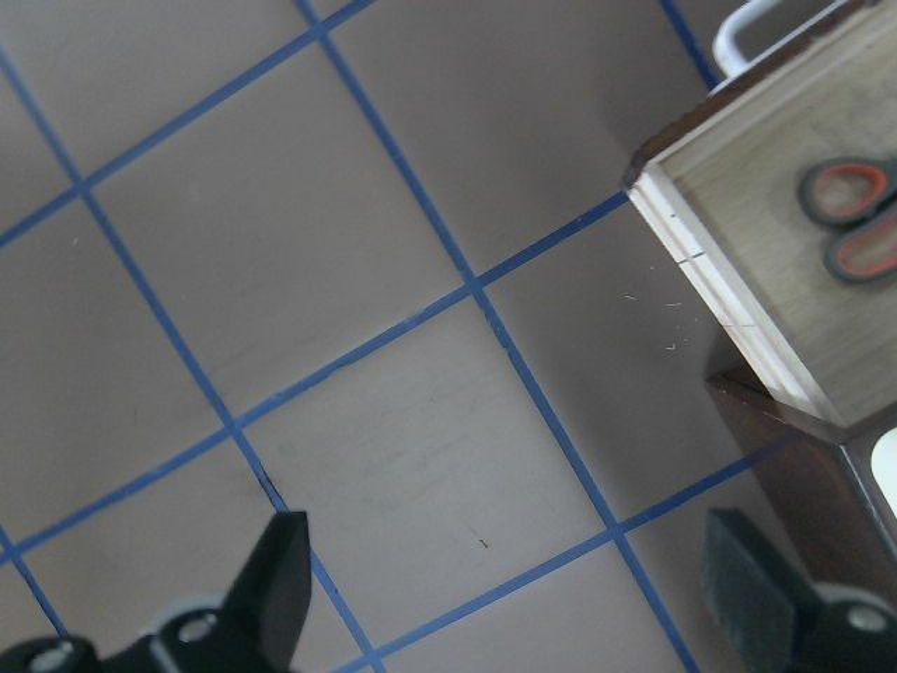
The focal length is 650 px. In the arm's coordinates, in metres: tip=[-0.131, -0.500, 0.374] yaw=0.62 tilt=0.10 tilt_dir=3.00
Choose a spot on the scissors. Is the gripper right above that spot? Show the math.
Scissors: pixel (848, 192)
Where the gripper would land: (500, 391)
Error right in the image ≈ 0.214 m
Error up in the image ≈ 0.137 m
Image right, in the arm's axes = (cos(yaw), sin(yaw)) = (cos(0.62), sin(0.62)) = (0.814, 0.581)
Image up, in the arm's axes = (-sin(yaw), cos(yaw)) = (-0.581, 0.814)
Move = error right × image right + error up × image up = 0.214 × (0.814, 0.581) + 0.137 × (-0.581, 0.814) = (0.095, 0.236) m
Target = tip + move = (-0.131, -0.500) + (0.095, 0.236) = (-0.036, -0.264) m
Length of the move = √(0.095² + 0.236²) = 0.254 m
Lined up (within 0.02 m)? 0.254 ≥ 0.02, so no
